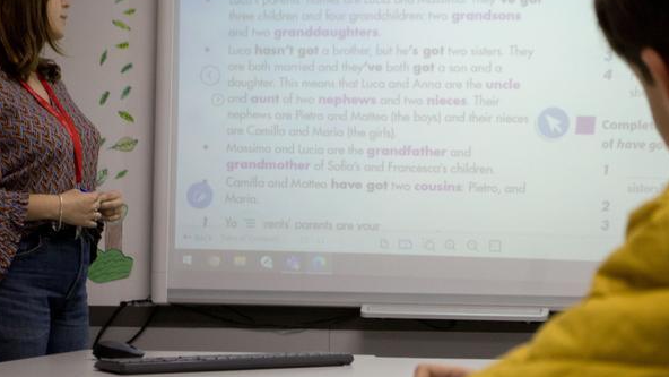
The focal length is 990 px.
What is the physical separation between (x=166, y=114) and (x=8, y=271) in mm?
1190

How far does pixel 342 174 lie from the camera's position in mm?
3189

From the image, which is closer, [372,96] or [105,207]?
[105,207]

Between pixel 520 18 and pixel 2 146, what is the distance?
1.61 m

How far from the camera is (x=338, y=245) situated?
3.19 meters

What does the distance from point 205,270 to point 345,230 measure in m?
0.48

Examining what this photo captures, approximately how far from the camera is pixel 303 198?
321cm

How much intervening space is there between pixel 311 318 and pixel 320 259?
21 cm

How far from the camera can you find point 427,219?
313 centimetres

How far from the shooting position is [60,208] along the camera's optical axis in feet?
7.24

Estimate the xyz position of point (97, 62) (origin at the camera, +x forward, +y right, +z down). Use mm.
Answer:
(3389, -790, -421)

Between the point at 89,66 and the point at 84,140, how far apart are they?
1.01 metres

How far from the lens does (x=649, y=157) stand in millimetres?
3030

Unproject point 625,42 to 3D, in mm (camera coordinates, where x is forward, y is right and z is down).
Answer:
(781, 234, -117)

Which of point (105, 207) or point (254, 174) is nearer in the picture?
point (105, 207)

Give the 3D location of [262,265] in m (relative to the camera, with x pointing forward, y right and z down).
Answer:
(3.24, -0.23, 0.25)

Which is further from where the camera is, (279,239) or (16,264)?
(279,239)

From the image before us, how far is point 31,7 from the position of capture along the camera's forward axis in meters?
2.32

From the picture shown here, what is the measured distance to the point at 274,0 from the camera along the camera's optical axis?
323 cm

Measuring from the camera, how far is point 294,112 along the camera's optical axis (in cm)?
322

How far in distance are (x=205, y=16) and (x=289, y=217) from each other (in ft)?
2.34
